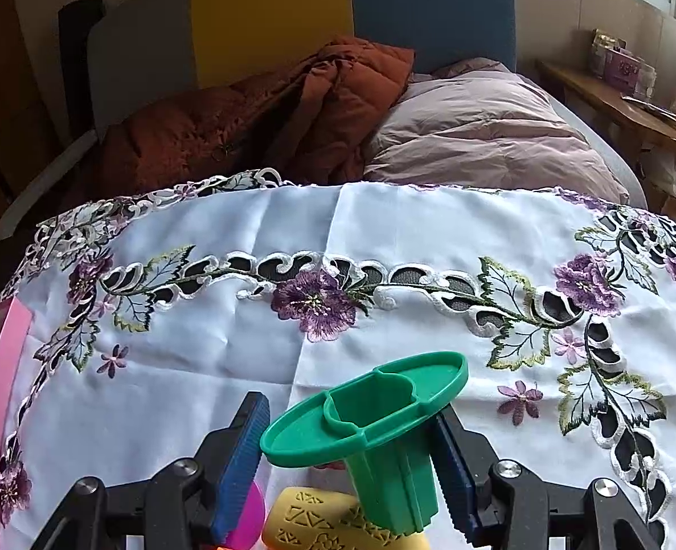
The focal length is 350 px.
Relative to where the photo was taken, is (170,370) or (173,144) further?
(173,144)

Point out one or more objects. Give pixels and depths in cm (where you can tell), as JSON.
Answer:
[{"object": "white embroidered tablecloth", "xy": [405, 228], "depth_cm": 27.7}, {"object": "magenta disc", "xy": [248, 519]}, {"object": "rust-brown jacket", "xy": [262, 114], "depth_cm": 51.7}]

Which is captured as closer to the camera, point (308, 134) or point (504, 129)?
point (504, 129)

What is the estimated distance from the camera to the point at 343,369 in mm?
195

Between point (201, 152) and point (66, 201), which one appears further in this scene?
point (66, 201)

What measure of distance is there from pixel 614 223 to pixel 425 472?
32.6 centimetres

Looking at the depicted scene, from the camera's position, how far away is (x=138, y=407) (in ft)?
0.595

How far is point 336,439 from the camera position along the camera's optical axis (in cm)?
9.3

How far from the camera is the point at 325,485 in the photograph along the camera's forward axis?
15.0 centimetres

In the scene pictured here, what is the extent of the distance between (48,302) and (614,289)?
509 millimetres

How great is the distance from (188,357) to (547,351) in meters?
0.229

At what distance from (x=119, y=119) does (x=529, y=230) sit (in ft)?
3.277

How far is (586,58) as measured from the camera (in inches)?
30.24

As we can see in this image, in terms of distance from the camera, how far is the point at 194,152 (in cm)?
51.9

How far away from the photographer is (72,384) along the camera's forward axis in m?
0.190

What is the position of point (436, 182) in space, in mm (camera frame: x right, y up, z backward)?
(116, 112, -398)

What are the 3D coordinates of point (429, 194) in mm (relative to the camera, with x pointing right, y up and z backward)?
(83, 75, -309)

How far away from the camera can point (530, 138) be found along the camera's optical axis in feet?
1.258
